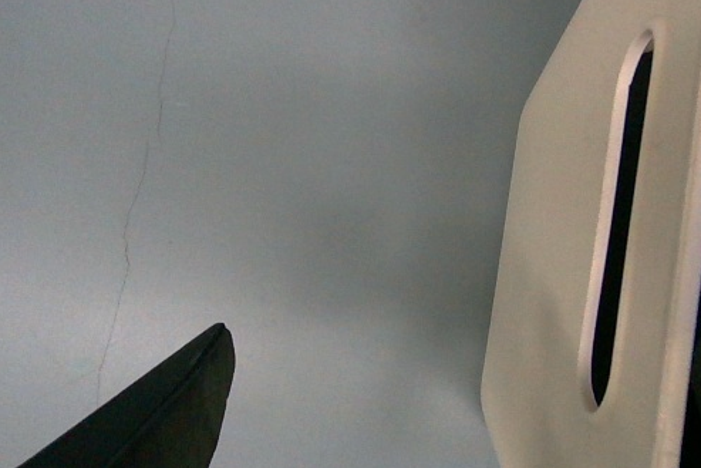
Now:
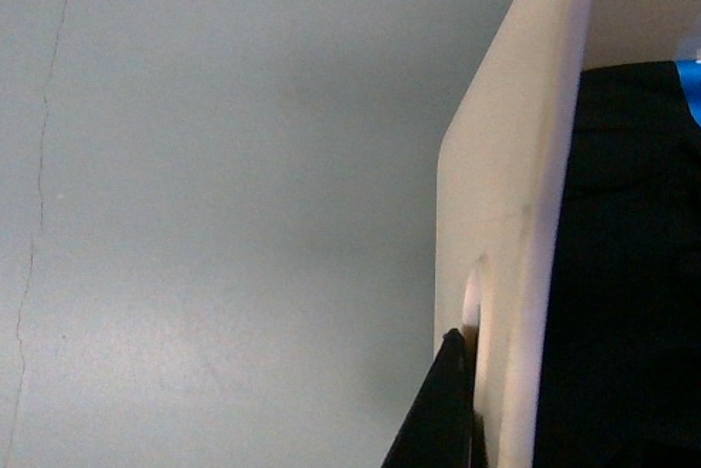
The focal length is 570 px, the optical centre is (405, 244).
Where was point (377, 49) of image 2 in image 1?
[459, 16]
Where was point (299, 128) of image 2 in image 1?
[381, 85]
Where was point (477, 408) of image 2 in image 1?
on the gripper
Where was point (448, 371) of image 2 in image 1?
on the gripper
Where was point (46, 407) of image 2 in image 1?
[117, 335]
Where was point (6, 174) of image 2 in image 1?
[95, 108]
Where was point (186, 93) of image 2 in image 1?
[275, 44]
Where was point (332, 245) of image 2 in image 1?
[406, 197]
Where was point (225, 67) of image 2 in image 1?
[313, 23]
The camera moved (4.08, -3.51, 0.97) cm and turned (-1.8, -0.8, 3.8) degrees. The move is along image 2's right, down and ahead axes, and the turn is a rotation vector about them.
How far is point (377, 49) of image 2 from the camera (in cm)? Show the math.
Same point in image 1: (459, 16)
Lens distortion: small
Without the rotation = (459, 16) rotated by (1.8, 0.8, -3.8) degrees = (452, -9)
Parallax in x = 452 - 377 = 75 px
Pixels from centre = 452 - 405 = 47 px
Depth = (focal length · move right - pixels from centre · move ahead) / parallax = (570 · 4.08 - 47 · 0.97) / 75 = (2325.6 - 45.59) / 75 = 2280.01 / 75 = 30.4 cm
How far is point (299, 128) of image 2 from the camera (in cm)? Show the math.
Same point in image 1: (381, 85)
Lens distortion: small
Without the rotation = (381, 85) rotated by (1.8, 0.8, -3.8) degrees = (378, 67)
Parallax in x = 378 - 299 = 79 px
Pixels from centre = 378 - 405 = -27 px
Depth = (focal length · move right - pixels from centre · move ahead) / parallax = (570 · 4.08 - (-27) · 0.97) / 79 = (2325.6 - (-26.19)) / 79 = 2351.79 / 79 = 29.8 cm
